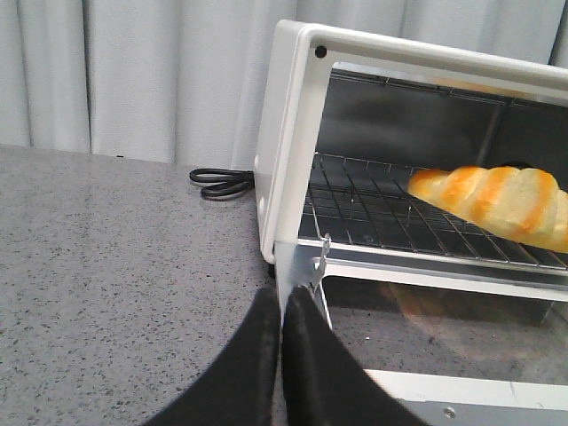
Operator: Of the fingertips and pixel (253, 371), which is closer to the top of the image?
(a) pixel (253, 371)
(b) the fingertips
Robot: b
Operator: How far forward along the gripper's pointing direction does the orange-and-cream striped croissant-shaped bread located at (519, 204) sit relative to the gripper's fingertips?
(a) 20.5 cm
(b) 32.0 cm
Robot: a
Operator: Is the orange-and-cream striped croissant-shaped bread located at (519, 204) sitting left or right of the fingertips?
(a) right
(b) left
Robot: a
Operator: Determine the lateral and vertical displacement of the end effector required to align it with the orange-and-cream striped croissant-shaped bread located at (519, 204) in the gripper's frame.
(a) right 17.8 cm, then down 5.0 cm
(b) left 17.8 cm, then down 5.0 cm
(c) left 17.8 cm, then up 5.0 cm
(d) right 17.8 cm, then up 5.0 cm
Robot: a
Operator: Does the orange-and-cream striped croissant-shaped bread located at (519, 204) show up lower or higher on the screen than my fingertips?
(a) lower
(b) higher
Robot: b
